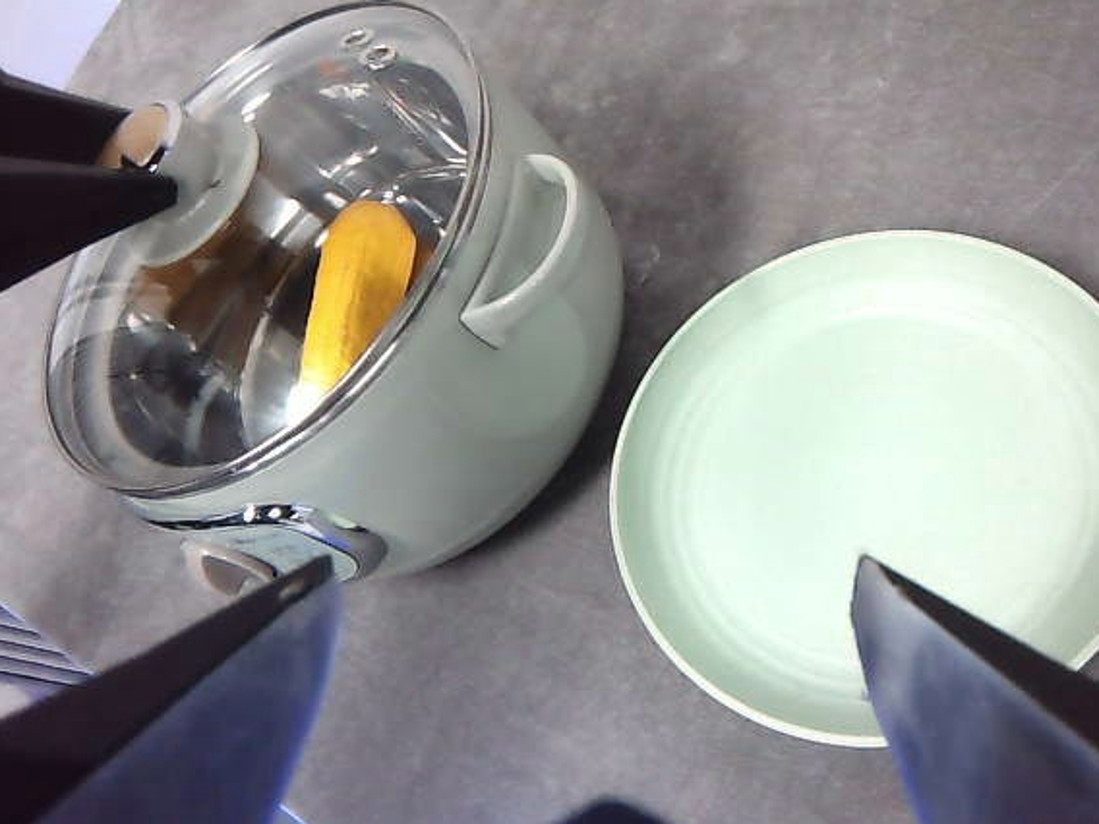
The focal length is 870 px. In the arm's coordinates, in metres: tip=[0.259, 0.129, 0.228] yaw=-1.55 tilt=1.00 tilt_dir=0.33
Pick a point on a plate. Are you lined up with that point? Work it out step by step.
Plate: at (916, 401)
Spot straight below the gripper: (857, 792)
Offset right in the picture: about 0.046 m
Offset up in the picture: about 0.139 m
Picture right, in the arm's axes = (cos(yaw), sin(yaw)) = (cos(-1.55), sin(-1.55)) = (0.021, -1.000)
Picture up, in the arm's axes = (-sin(yaw), cos(yaw)) = (1.000, 0.021)
Move = offset right * picture right + offset up * picture up = 0.046 * (0.021, -1.000) + 0.139 * (1.000, 0.021) = (0.140, -0.043) m
Goal = tip + move = (0.259, 0.129) + (0.140, -0.043) = (0.399, 0.086) m
Distance to move = sqrt(0.140^2 + (-0.043)^2) = 0.146 m
Lined up (within 0.02 m)? 0.146 >= 0.02, so no
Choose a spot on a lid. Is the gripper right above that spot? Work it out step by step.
Lid: at (219, 325)
Spot straight below the gripper: (857, 792)
Offset right in the picture: about -0.271 m
Offset up in the picture: about 0.223 m
Picture right, in the arm's axes = (cos(yaw), sin(yaw)) = (cos(-1.55), sin(-1.55)) = (0.021, -1.000)
Picture up, in the arm's axes = (-sin(yaw), cos(yaw)) = (1.000, 0.021)
Move = offset right * picture right + offset up * picture up = -0.271 * (0.021, -1.000) + 0.223 * (1.000, 0.021) = (0.217, 0.276) m
Goal = tip + move = (0.259, 0.129) + (0.217, 0.276) = (0.476, 0.405) m
Distance to move = sqrt(0.217^2 + 0.276^2) = 0.351 m
Lined up (within 0.02 m)? 0.351 >= 0.02, so no
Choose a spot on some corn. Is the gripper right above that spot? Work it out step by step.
Corn: at (370, 242)
Spot straight below the gripper: (857, 792)
Offset right in the picture: about -0.180 m
Offset up in the picture: about 0.243 m
Picture right, in the arm's axes = (cos(yaw), sin(yaw)) = (cos(-1.55), sin(-1.55)) = (0.021, -1.000)
Picture up, in the arm's axes = (-sin(yaw), cos(yaw)) = (1.000, 0.021)
Move = offset right * picture right + offset up * picture up = -0.180 * (0.021, -1.000) + 0.243 * (1.000, 0.021) = (0.239, 0.185) m
Goal = tip + move = (0.259, 0.129) + (0.239, 0.185) = (0.498, 0.314) m
Distance to move = sqrt(0.239^2 + 0.185^2) = 0.302 m
Lined up (within 0.02 m)? 0.302 >= 0.02, so no
